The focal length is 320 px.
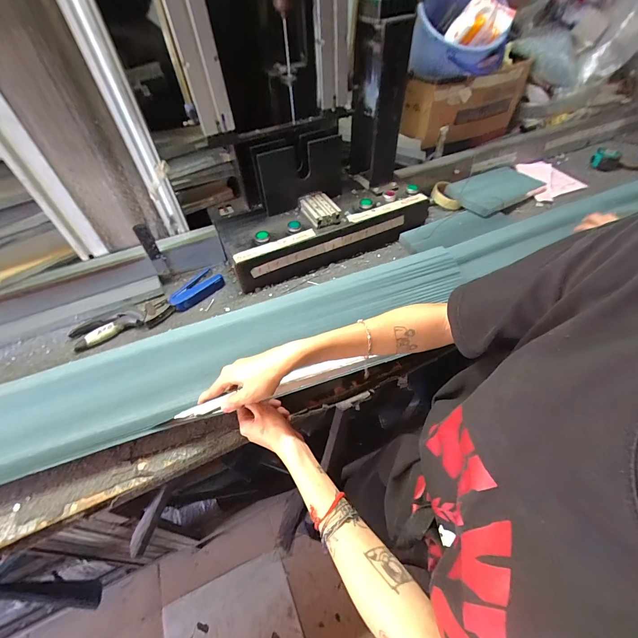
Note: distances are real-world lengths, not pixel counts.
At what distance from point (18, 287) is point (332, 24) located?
0.710m

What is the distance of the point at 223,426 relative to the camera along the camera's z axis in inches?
19.05

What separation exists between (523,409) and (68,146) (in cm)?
69.1

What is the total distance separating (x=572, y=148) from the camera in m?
0.919

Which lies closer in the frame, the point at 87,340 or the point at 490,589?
the point at 490,589

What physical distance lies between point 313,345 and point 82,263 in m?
0.531

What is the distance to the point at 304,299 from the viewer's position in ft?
1.875

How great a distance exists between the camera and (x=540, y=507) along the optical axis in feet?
0.653

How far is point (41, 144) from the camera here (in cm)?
49.1

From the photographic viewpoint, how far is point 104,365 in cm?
51.0

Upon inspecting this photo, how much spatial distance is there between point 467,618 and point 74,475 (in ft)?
1.630

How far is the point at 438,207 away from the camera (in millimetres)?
798

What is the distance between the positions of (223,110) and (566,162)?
96.2cm

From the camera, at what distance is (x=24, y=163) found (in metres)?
0.499

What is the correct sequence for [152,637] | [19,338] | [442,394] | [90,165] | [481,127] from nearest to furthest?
[442,394] < [90,165] < [19,338] < [481,127] < [152,637]

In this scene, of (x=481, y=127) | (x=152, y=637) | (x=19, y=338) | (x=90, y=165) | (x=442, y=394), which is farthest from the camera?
(x=152, y=637)

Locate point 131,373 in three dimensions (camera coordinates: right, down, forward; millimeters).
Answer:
(-291, 84, 502)

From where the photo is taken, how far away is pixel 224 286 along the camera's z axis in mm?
675

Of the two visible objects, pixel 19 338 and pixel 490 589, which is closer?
pixel 490 589

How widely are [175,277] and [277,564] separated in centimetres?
103.1

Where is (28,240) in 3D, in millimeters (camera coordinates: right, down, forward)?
(-532, -145, 592)

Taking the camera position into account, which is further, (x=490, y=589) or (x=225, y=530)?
(x=225, y=530)

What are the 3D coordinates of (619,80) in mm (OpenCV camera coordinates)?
(829, -658, 888)
